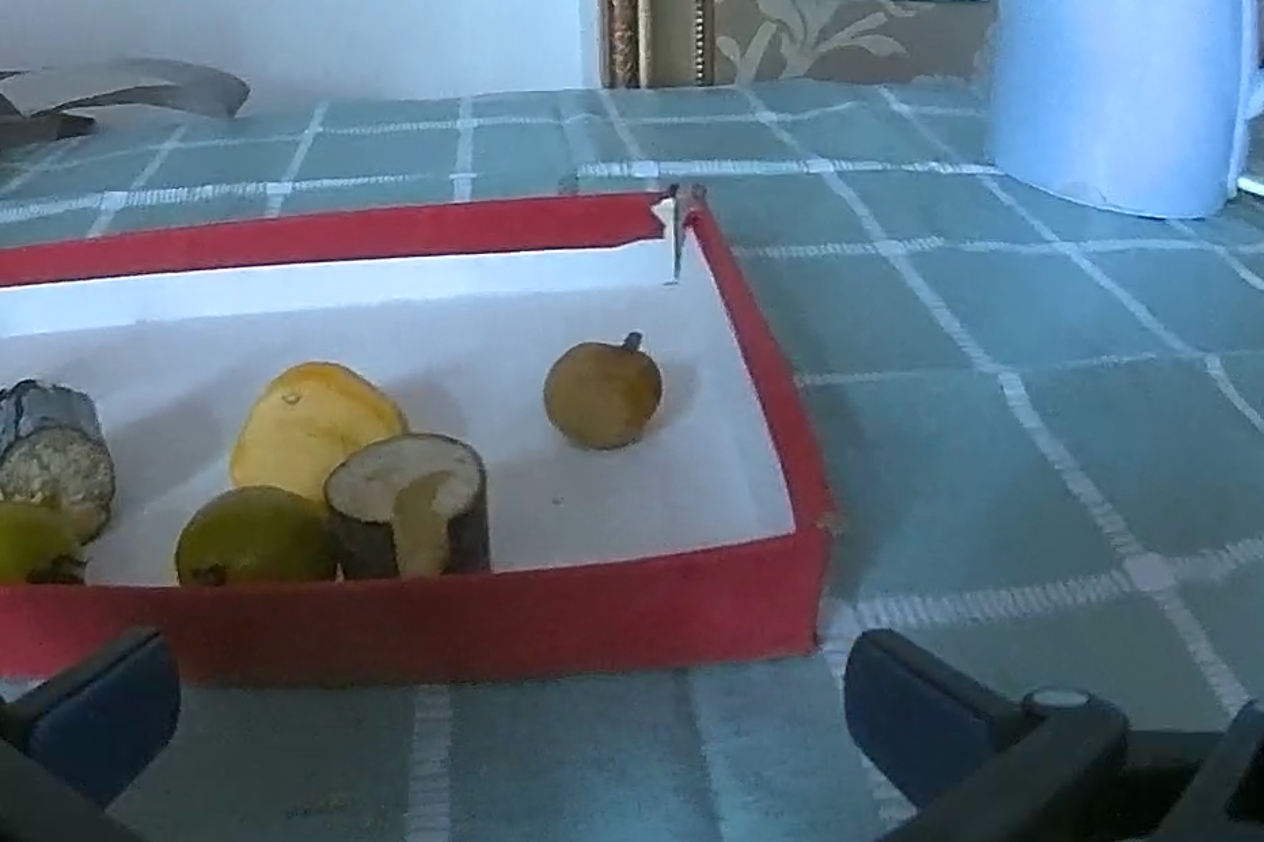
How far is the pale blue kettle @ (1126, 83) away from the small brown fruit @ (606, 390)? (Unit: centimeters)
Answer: 35.8 centimeters
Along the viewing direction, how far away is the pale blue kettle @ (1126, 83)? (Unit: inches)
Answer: 16.7 inches
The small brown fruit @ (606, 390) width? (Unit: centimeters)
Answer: 3.2 centimeters
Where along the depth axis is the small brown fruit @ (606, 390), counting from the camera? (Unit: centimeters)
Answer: 26.8 centimeters
